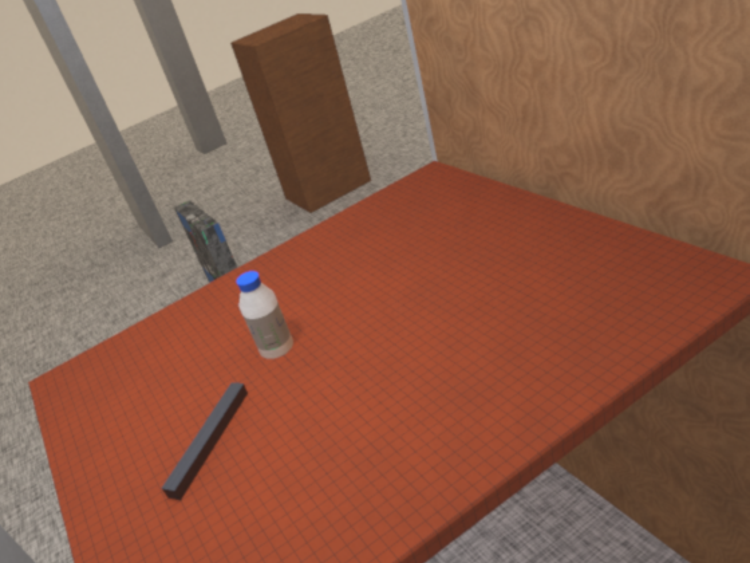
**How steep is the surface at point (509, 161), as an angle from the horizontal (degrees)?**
90

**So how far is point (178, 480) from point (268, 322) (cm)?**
23.5

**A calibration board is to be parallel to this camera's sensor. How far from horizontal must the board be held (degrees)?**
57

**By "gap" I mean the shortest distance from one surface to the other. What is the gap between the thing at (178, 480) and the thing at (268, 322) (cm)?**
6.7

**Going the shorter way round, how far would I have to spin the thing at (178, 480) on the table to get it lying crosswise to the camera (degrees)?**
71

